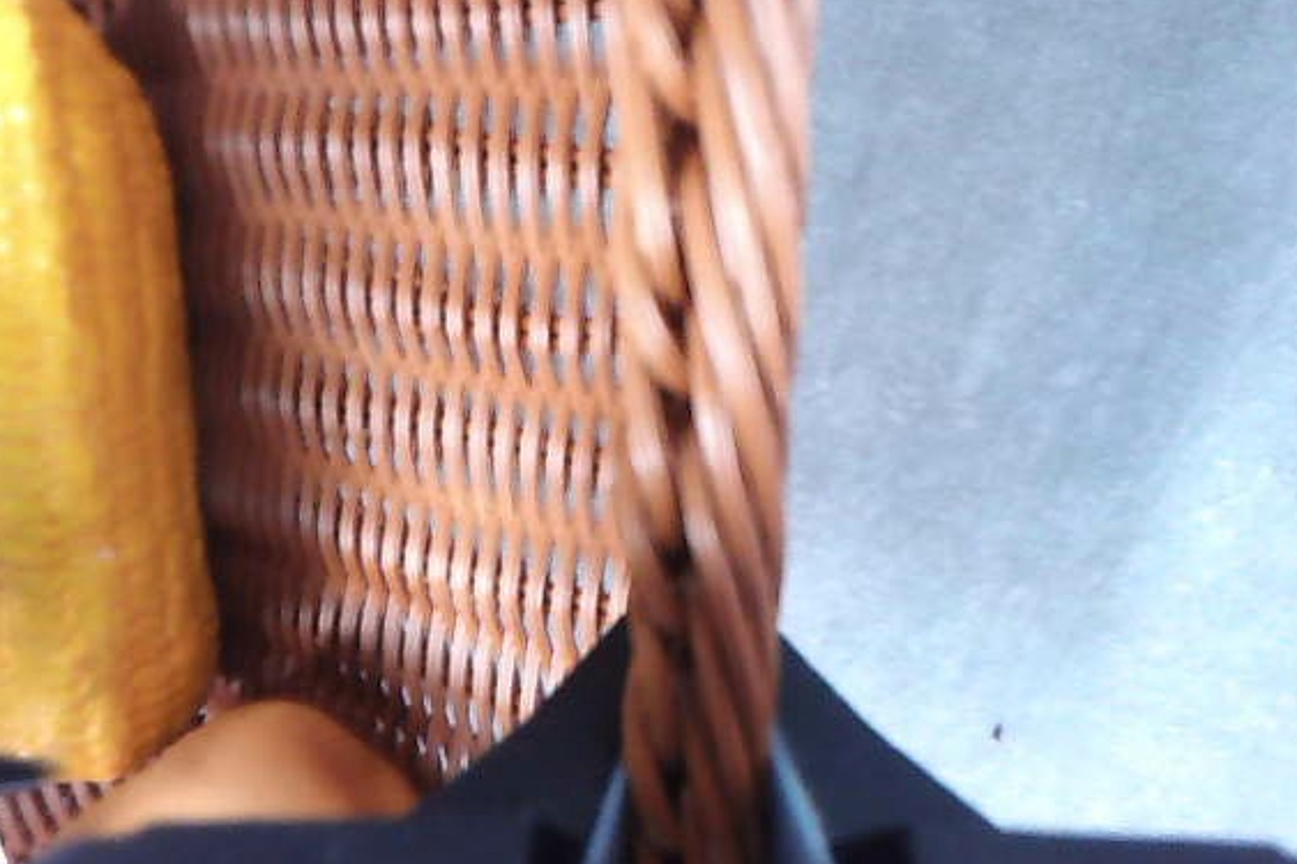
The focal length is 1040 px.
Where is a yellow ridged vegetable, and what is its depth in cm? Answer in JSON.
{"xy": [84, 607], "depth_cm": 18.7}
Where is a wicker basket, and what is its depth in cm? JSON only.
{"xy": [434, 220], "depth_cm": 17.9}
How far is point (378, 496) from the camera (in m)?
0.19
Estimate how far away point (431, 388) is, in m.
0.18
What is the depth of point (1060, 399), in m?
0.30
